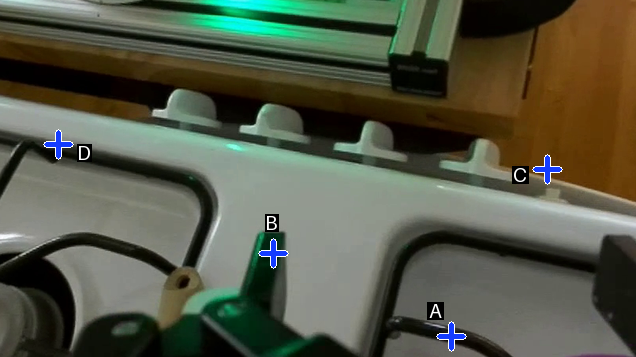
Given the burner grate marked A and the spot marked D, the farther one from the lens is the spot marked D.
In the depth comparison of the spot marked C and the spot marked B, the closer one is the spot marked B.
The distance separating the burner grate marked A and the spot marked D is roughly 26.9 cm.
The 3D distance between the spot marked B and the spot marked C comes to 126.7 cm.
